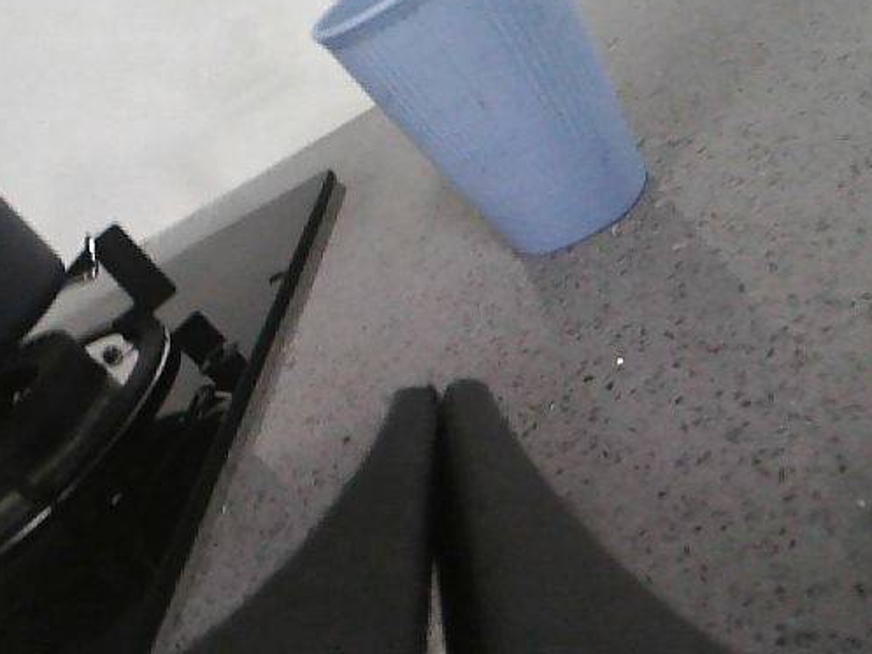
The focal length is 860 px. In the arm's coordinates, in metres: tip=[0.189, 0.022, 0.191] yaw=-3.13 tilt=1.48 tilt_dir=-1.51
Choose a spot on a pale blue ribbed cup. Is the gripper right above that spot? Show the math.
Pale blue ribbed cup: at (464, 35)
Going straight down, the gripper lands: below the picture
Error right in the picture ≈ 0.012 m
Error up in the picture ≈ 0.158 m
Picture right, in the arm's axes = (cos(yaw), sin(yaw)) = (cos(-3.13), sin(-3.13)) = (-1.000, -0.012)
Picture up, in the arm's axes = (-sin(yaw), cos(yaw)) = (0.012, -1.000)
Move = error right * picture right + error up * picture up = 0.012 * (-1.000, -0.012) + 0.158 * (0.012, -1.000) = (-0.010, -0.158) m
New position = tip + move = (0.189, 0.022) + (-0.010, -0.158) = (0.179, -0.136) m
Distance to move = sqrt((-0.010)^2 + (-0.158)^2) = 0.158 m
Lined up (within 0.02 m)? 0.158 >= 0.02, so no
